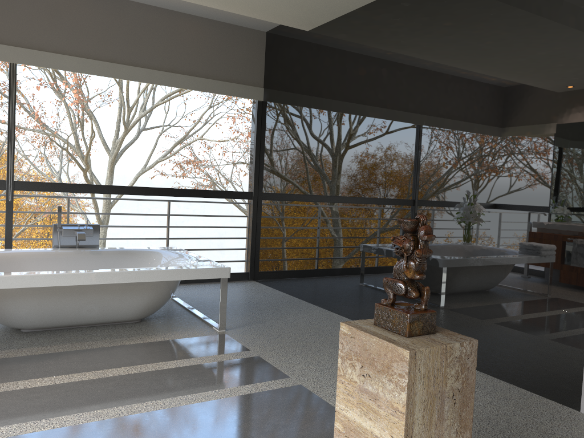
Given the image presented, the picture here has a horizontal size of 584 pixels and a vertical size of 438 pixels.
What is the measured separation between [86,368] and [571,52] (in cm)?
335

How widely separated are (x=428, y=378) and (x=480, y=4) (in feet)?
9.27

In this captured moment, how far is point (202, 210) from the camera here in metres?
7.61

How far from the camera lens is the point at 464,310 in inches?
136

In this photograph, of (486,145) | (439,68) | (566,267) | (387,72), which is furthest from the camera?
(387,72)

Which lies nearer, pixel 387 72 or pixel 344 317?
pixel 387 72

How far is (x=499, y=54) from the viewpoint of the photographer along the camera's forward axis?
3250 mm

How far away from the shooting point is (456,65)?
3551mm

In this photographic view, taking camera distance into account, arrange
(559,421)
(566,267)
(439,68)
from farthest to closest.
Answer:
1. (439,68)
2. (566,267)
3. (559,421)

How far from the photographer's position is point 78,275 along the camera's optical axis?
3.38 metres

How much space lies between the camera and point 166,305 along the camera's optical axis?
15.4ft

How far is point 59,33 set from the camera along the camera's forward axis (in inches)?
193

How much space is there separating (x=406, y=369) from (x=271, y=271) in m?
4.43

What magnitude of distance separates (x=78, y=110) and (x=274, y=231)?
10.4 meters

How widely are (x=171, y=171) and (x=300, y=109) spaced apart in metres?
2.81

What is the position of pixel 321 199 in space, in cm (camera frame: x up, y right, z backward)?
(14, 29, -496)

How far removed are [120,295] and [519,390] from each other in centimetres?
278

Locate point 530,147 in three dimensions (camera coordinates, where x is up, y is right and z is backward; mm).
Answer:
(402, 1437, -3053)

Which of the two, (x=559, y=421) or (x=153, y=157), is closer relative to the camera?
(x=559, y=421)

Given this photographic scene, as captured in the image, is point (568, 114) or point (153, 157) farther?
point (153, 157)

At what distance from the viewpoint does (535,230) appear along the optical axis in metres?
3.01

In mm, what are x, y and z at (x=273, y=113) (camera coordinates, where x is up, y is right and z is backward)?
(1158, -214, -5848)

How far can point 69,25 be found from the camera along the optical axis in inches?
195
